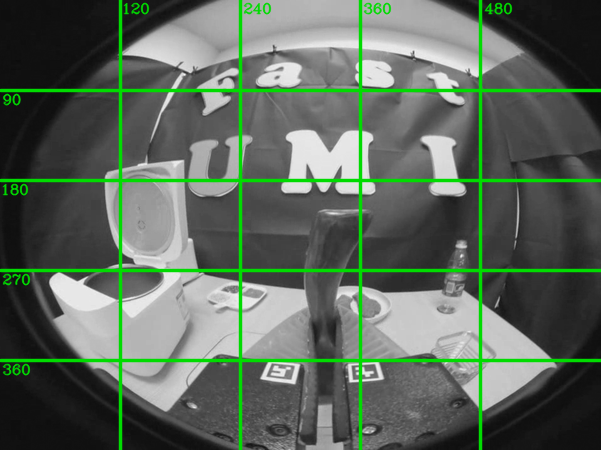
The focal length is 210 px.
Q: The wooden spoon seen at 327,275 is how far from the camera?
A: 9.1 cm
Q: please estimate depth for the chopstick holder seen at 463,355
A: 19.8 cm
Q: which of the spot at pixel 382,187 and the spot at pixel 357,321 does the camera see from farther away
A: the spot at pixel 382,187
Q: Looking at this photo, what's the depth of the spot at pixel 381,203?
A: 68.7 cm
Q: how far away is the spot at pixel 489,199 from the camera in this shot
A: 58.6 cm
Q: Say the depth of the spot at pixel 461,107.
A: 57.7 cm
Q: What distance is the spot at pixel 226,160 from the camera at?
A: 76.3 cm
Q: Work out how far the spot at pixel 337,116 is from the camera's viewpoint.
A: 70.8 cm
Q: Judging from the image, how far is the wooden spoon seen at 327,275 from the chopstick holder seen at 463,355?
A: 39.9 cm
